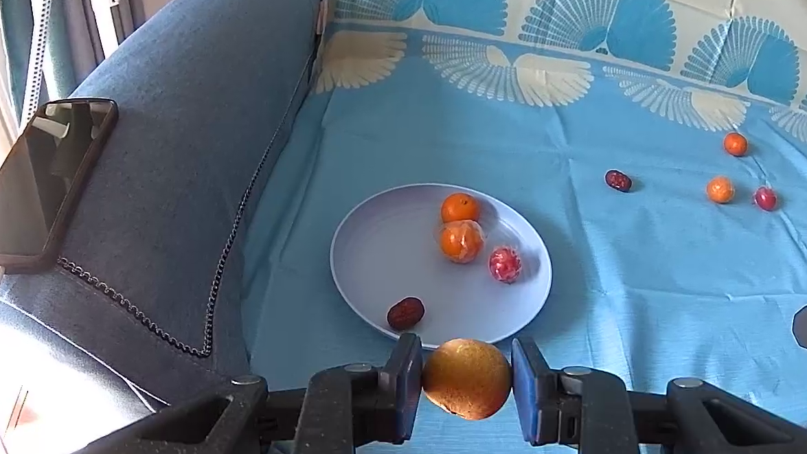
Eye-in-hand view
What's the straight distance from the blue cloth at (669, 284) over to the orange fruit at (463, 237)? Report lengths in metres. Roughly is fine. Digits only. 0.22
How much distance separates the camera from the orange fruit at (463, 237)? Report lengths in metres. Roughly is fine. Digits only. 0.47
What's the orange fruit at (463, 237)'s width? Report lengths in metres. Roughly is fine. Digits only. 0.04
